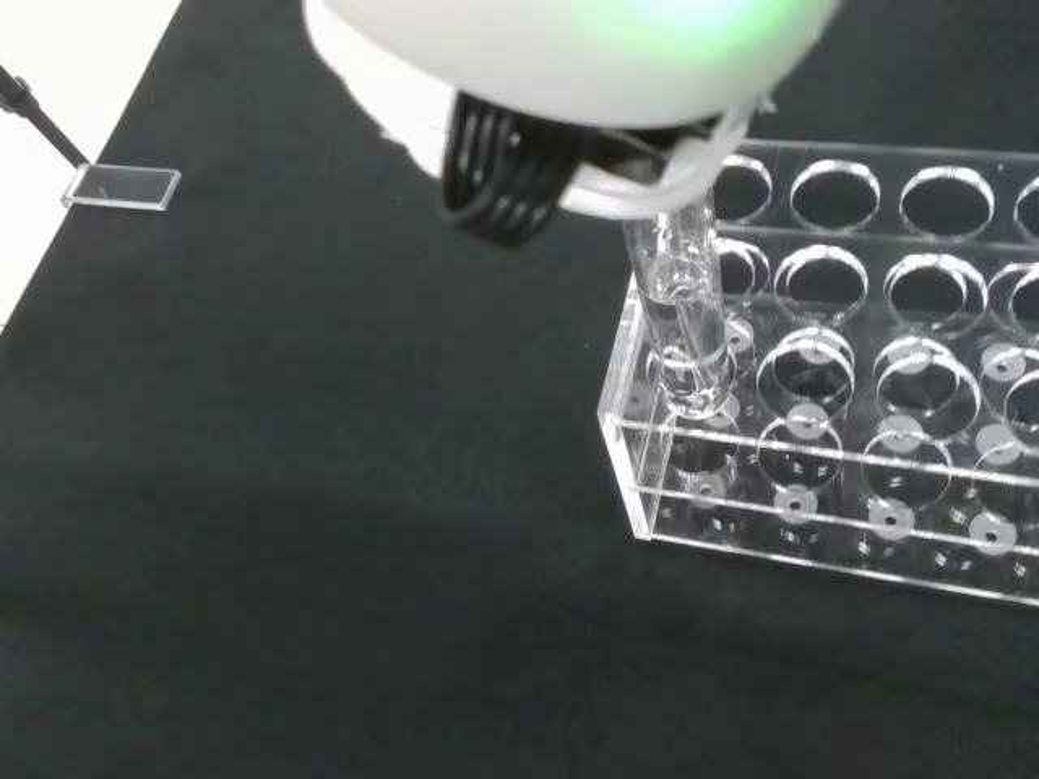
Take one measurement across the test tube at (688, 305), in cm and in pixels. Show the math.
Actual size ~ 1.7 cm
Endpoints: (645, 311), (721, 301)
Size in the image = sqrt((721 - 645)**2 + (311 - 301)**2) = 77 px
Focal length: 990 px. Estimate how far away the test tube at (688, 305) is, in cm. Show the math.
Depth = focal length * actual size / size in the image = 990 * 1.7 / 77 = 21.9 cm
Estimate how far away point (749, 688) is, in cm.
25.1
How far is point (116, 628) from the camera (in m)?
0.30
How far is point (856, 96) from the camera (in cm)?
33.5
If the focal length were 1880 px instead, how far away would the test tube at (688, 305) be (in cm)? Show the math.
Depth = focal length * actual size / size in the image = 1880 * 1.7 / 77 = 41.5 cm
